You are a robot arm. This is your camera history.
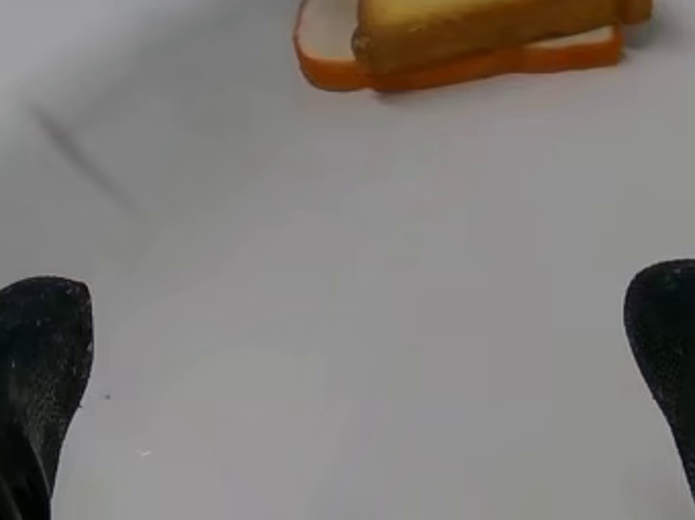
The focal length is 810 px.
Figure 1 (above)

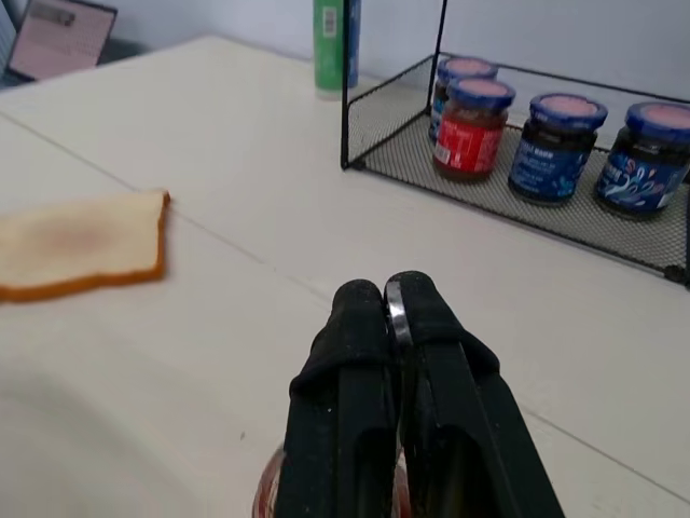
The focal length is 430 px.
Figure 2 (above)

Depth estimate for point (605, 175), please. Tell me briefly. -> Depth: 36.0 cm.
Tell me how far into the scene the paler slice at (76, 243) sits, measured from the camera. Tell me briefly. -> 30.5 cm or so.
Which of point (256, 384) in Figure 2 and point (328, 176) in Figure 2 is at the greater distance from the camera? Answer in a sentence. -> Point (328, 176) in Figure 2 is farther.
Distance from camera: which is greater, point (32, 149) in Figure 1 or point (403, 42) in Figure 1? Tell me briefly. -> Point (32, 149) in Figure 1.
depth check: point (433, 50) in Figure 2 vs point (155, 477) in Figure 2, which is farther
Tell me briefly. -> point (433, 50) in Figure 2
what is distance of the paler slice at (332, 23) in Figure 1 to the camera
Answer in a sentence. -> It's roughly 35.6 cm from the lens.
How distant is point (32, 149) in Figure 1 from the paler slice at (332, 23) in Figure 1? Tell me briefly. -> About 15.0 cm.
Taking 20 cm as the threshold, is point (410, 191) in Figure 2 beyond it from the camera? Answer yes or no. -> yes
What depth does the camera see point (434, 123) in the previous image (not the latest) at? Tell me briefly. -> Approximately 31.7 cm.
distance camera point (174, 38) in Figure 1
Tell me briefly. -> 40.2 cm, roughly.
